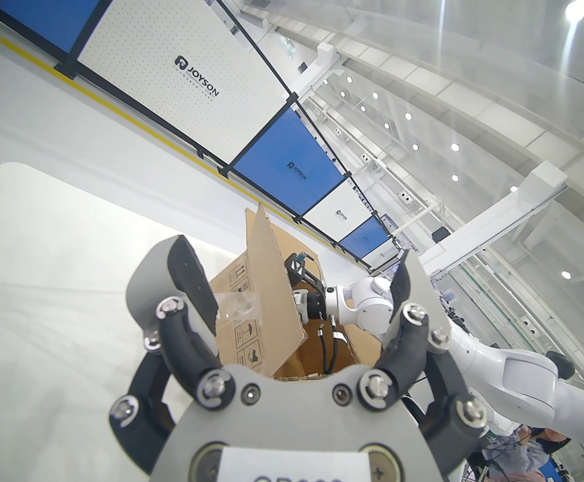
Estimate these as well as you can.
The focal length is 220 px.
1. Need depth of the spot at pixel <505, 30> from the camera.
About 169.2in.
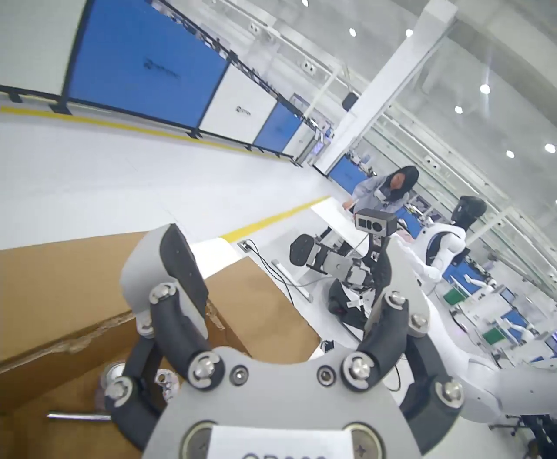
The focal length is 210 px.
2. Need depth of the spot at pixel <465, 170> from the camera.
About 286.2in.
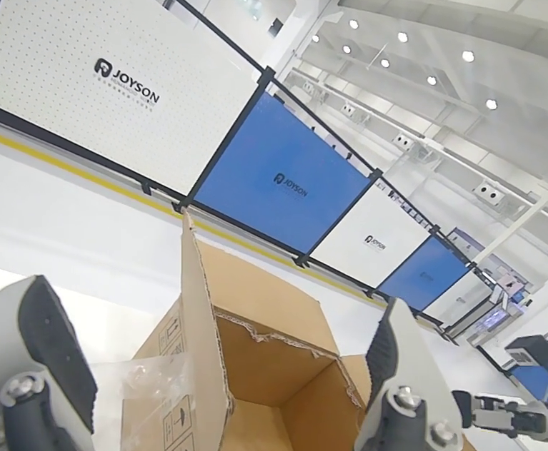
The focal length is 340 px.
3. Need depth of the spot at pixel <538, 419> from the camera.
About 17.5in.
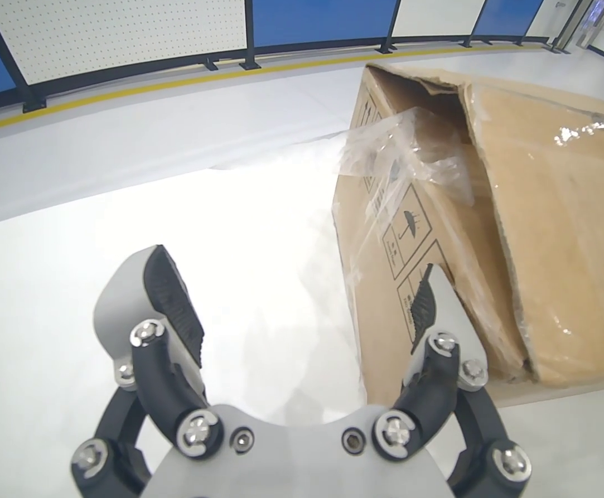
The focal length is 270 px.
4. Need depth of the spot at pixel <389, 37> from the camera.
About 97.9in.
